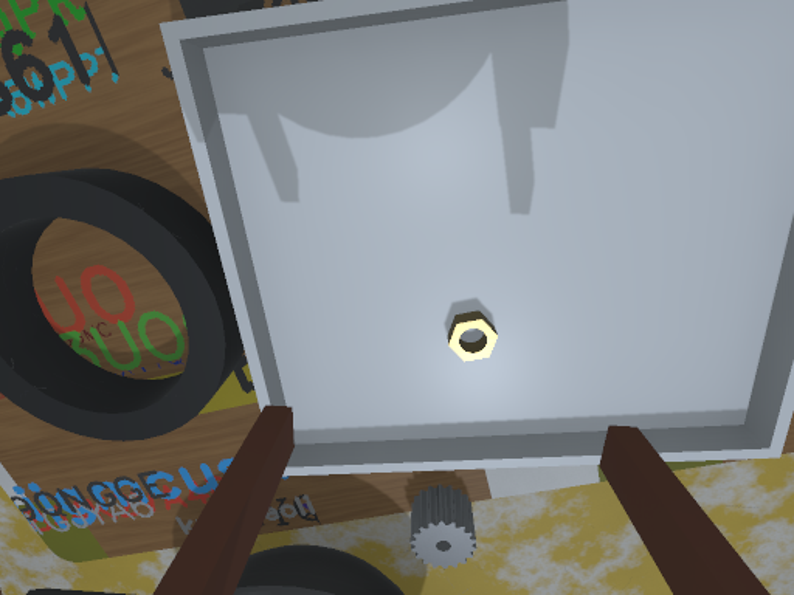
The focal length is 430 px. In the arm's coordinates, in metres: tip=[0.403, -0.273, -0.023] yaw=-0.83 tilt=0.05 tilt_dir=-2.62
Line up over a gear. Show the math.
Gear: pixel (442, 527)
Spot straight below the gripper: (437, 310)
Gap right in the picture ≈ 0.008 m
Gap up in the picture ≈ -0.094 m
Picture right, in the arm's axes = (cos(yaw), sin(yaw)) = (cos(-0.83), sin(-0.83)) = (0.675, -0.738)
Picture up, in the arm's axes = (-sin(yaw), cos(yaw)) = (0.738, 0.675)
Move = gap right * picture right + gap up * picture up = 0.008 * (0.675, -0.738) + (-0.094) * (0.738, 0.675) = (-0.064, -0.069) m
Goal = tip + move = (0.403, -0.273) + (-0.064, -0.069) = (0.339, -0.342) m
Length of the move = sqrt((-0.064)^2 + (-0.069)^2) = 0.094 m
Already lined up (within 0.02 m)? 0.094 >= 0.02, so no
